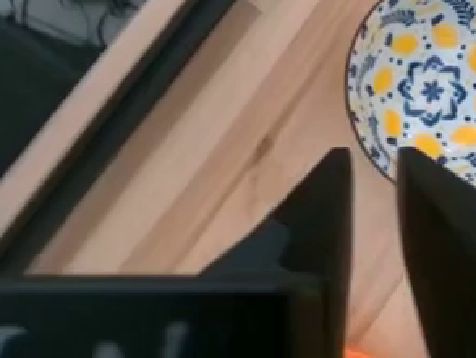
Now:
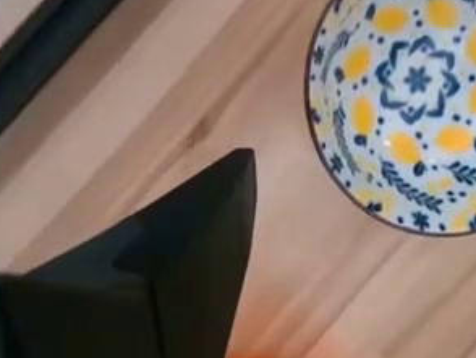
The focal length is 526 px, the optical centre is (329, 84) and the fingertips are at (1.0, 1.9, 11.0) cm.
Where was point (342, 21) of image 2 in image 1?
[368, 47]
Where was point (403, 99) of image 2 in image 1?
[423, 107]
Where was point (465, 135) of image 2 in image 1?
out of view
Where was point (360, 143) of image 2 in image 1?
[391, 143]
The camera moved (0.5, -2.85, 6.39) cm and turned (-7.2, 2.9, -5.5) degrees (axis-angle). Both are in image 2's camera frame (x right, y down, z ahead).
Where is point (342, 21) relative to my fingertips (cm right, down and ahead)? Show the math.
Match in image 1: (368, 47)
Lens distortion: small
Without the rotation = (368, 47) rotated by (7.2, -2.9, 5.5) degrees = (348, -17)
Shift in y = -17 − 21 = -38 px
Pixels from centre = -17 − 84 = -101 px
Depth = (focal length × move down − pixels from centre × move ahead) ÷ shift = (526 × (-2.85) − (-101) × 6.39) ÷ (-38) = (-1499.1 − (-645.39)) ÷ (-38) = -853.71 ÷ (-38) = 22.5 cm
Right of the camera = (x − centre x) × depth ÷ focal length = (342 − 329) × 22.5 ÷ 526 = 0.6 cm
Down from the camera = (y − centre y) × depth ÷ focal length = (21 − 84) × 22.5 ÷ 526 = -2.7 cm
Offset = (right, down, depth) − fingertips = (0.6, -2.7, 22.5) − (1.0, 1.9, 11.0) = (-0.4, -4.6, 11.5) cm
Is that point where the fingertips would close? no
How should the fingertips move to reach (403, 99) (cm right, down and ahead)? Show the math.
Match in image 1: (423, 107)
Lens distortion: small
Without the rotation = (423, 107) rotated by (7.2, -2.9, 5.5) degrees = (396, 49)
Shift in y = 49 − 99 = -50 px
Pixels from centre = 49 − 84 = -35 px
Depth = (focal length × move down − pixels from centre × move ahead) ÷ shift = (526 × (-2.85) − (-35) × 6.39) ÷ (-50) = (-1499.1 − (-223.65)) ÷ (-50) = -1275.45 ÷ (-50) = 25.5 cm
Right of the camera = (x − centre x) × depth ÷ focal length = (403 − 329) × 25.5 ÷ 526 = 3.6 cm
Down from the camera = (y − centre y) × depth ÷ focal length = (99 − 84) × 25.5 ÷ 526 = 0.7 cm
Offset = (right, down, depth) − fingertips = (3.6, 0.7, 25.5) − (1.0, 1.9, 11.0) = (2.6, -1.2, 14.5) cm
Is that point where the fingertips would close? no
